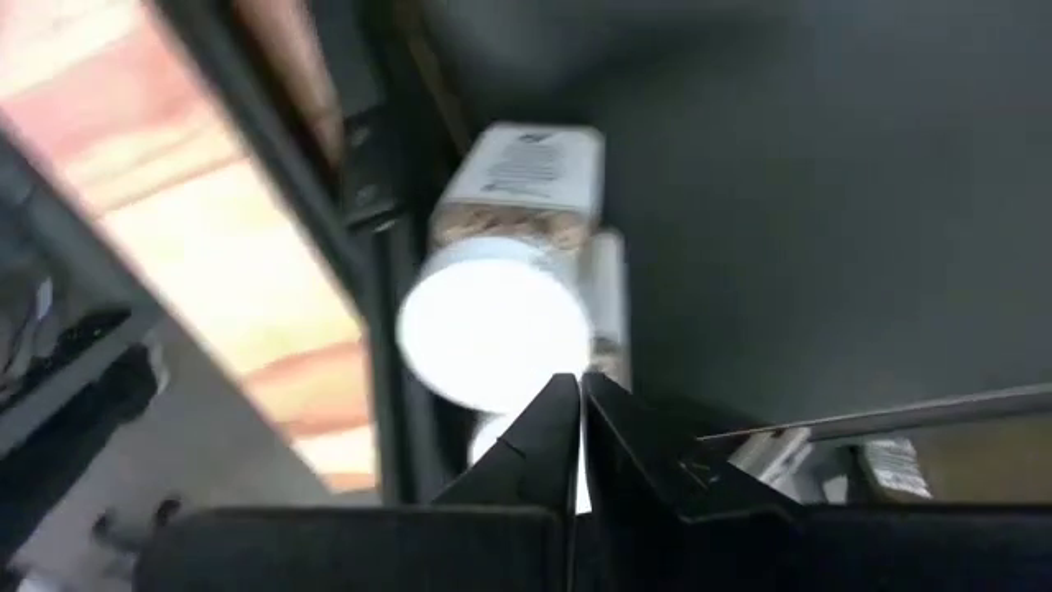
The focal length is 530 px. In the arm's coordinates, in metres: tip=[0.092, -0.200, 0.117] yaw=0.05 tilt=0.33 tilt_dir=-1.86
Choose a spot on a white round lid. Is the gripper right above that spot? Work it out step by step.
White round lid: pixel (495, 331)
Spot straight below the gripper: (584, 324)
Error right in the picture: about -0.021 m
Error up in the picture: about -0.004 m
Picture right, in the arm's axes = (cos(yaw), sin(yaw)) = (cos(0.05), sin(0.05)) = (0.999, 0.050)
Picture up, in the arm's axes = (-sin(yaw), cos(yaw)) = (-0.050, 0.999)
Move = error right * picture right + error up * picture up = -0.021 * (0.999, 0.050) + (-0.004) * (-0.050, 0.999) = (-0.021, -0.005) m
New position = tip + move = (0.092, -0.200) + (-0.021, -0.005) = (0.071, -0.205) m
Distance to move = sqrt((-0.021)^2 + (-0.005)^2) = 0.022 m
Lined up (within 0.02 m)? 0.022 >= 0.02, so no
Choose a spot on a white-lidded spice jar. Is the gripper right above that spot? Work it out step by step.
White-lidded spice jar: pixel (523, 191)
Spot straight below the gripper: (584, 324)
Error right in the picture: about -0.019 m
Error up in the picture: about 0.015 m
Picture right, in the arm's axes = (cos(yaw), sin(yaw)) = (cos(0.05), sin(0.05)) = (0.999, 0.050)
Picture up, in the arm's axes = (-sin(yaw), cos(yaw)) = (-0.050, 0.999)
Move = error right * picture right + error up * picture up = -0.019 * (0.999, 0.050) + 0.015 * (-0.050, 0.999) = (-0.020, 0.014) m
New position = tip + move = (0.092, -0.200) + (-0.020, 0.014) = (0.072, -0.186) m
Distance to move = sqrt((-0.020)^2 + 0.014^2) = 0.024 m
Lined up (within 0.02 m)? 0.024 >= 0.02, so no
